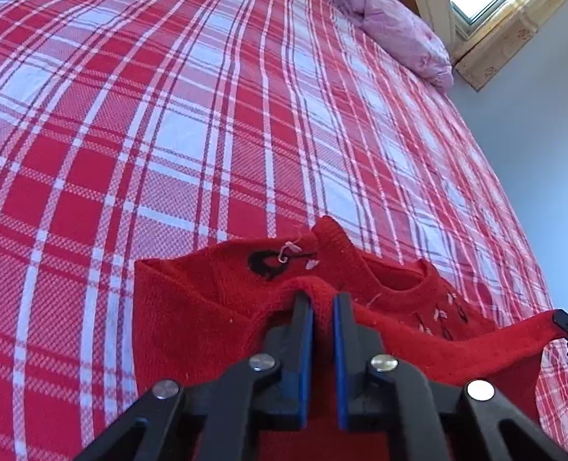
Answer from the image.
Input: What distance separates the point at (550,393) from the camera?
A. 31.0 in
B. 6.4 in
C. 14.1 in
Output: C.
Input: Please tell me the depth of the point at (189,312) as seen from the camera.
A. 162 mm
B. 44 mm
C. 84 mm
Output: A.
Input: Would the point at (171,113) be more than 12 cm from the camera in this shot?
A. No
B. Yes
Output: B.
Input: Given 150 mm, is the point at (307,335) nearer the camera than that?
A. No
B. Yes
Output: B.
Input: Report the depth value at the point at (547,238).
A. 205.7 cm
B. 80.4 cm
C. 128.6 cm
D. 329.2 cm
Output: C.
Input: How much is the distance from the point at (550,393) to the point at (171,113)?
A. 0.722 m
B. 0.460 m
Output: A.
